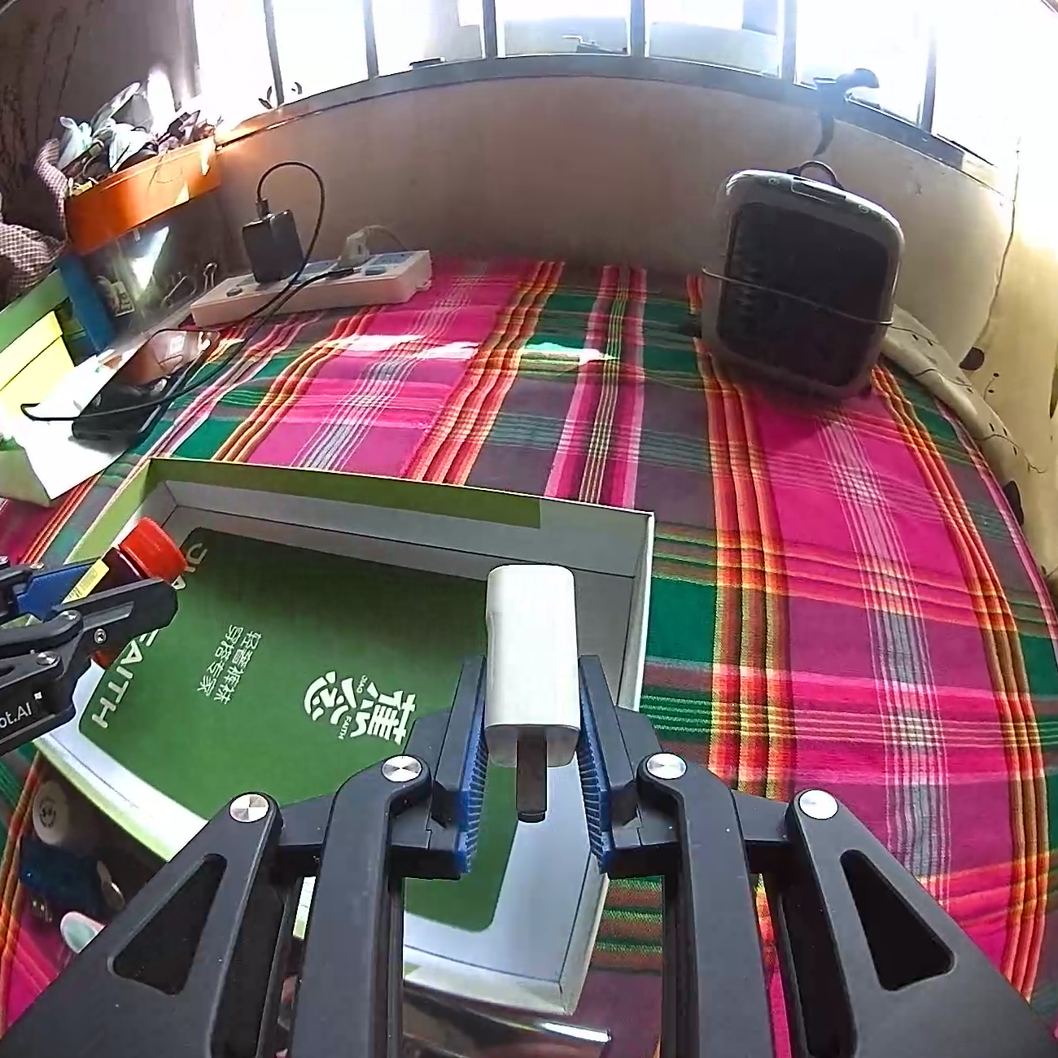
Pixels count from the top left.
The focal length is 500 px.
In terms of the image's left and right, which way does the white charger go to reach the red cap located at x=146, y=545?
left
Which way does the red cap located at x=146, y=545 need to move relative to the camera to reach the white charger, farther or closer?
closer
Is the white charger too wide for the fingers, given they open to 0.009 meters?
yep
